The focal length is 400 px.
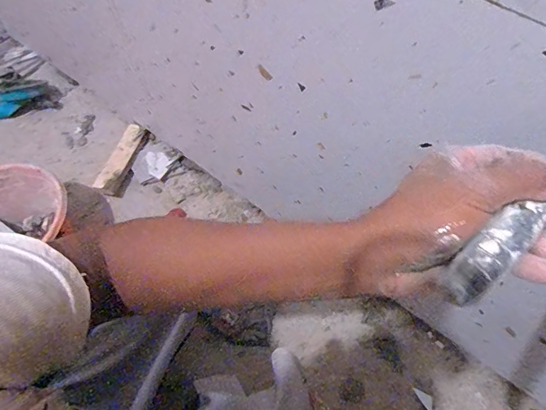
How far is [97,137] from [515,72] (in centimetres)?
94.7

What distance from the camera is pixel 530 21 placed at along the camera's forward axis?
270 mm

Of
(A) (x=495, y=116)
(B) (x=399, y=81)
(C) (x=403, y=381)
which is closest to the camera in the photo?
(A) (x=495, y=116)

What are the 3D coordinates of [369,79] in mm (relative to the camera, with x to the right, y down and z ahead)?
(98, -127, 404)

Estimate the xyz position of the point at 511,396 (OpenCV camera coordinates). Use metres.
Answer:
(0.443, 0.355, 0.737)

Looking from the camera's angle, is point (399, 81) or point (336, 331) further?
point (336, 331)

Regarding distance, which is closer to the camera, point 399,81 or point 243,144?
point 399,81

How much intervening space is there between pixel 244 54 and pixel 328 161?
17.7cm

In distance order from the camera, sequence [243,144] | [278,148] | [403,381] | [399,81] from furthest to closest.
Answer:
[403,381] > [243,144] > [278,148] > [399,81]

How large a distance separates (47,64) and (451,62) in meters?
1.09

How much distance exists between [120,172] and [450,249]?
2.767 feet

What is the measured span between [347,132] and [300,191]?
0.18m

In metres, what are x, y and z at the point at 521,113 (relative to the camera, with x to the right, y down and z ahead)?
(0.200, -0.073, 0.319)

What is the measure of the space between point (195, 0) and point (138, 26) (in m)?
0.17

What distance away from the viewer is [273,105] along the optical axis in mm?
542

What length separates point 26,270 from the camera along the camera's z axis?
0.27m

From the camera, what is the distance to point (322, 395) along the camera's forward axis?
0.75 m

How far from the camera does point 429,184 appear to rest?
229 millimetres

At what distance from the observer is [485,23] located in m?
0.29

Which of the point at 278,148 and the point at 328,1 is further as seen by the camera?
the point at 278,148

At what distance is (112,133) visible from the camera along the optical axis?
1026mm

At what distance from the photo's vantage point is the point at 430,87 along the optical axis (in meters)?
0.36

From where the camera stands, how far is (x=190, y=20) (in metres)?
0.52
